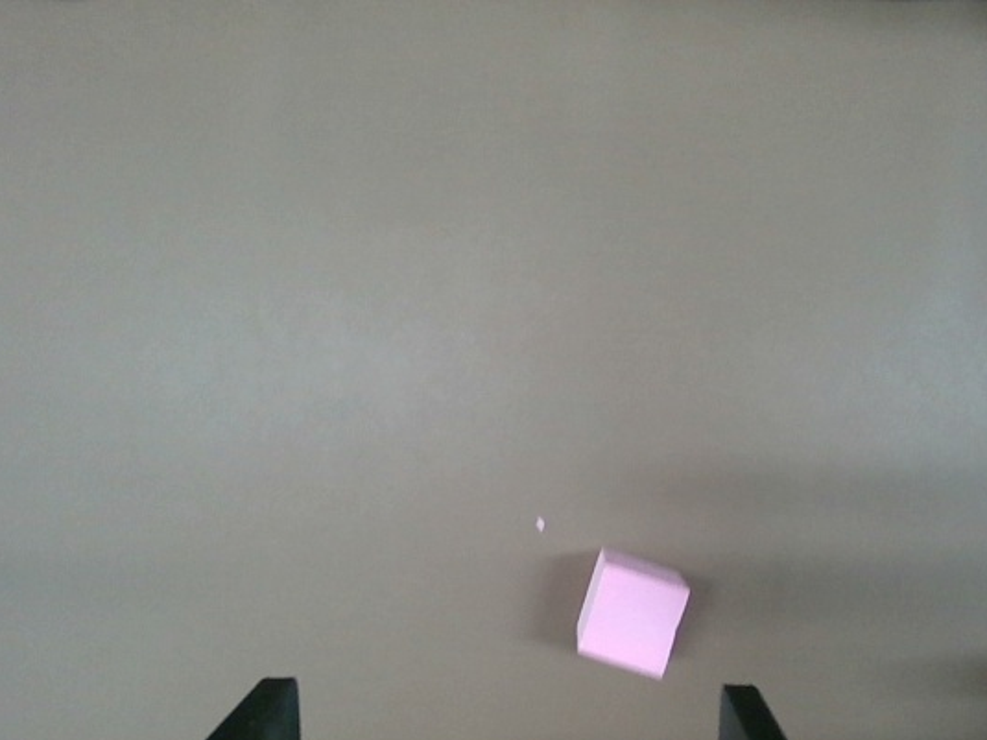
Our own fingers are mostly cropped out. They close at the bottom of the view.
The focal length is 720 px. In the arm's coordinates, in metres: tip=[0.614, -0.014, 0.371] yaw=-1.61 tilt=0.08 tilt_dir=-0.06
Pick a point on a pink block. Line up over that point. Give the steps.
Pink block: at (637, 598)
Spot straight below the gripper: (542, 528)
Offset right in the picture ≈ 0.064 m
Offset up in the picture ≈ -0.042 m
Picture right, in the arm's axes = (cos(yaw), sin(yaw)) = (cos(-1.61), sin(-1.61)) = (-0.039, -0.999)
Picture up, in the arm's axes = (-sin(yaw), cos(yaw)) = (0.999, -0.039)
Move = offset right · picture right + offset up · picture up = 0.064 · (-0.039, -0.999) + (-0.042) · (0.999, -0.039) = (-0.044, -0.062) m
Target = tip + move = (0.614, -0.014) + (-0.044, -0.062) = (0.570, -0.076) m
Length of the move = √((-0.044)² + (-0.062)²) = 0.076 m
Lined up before moving (within 0.02 m)? 0.076 ≥ 0.02, so no
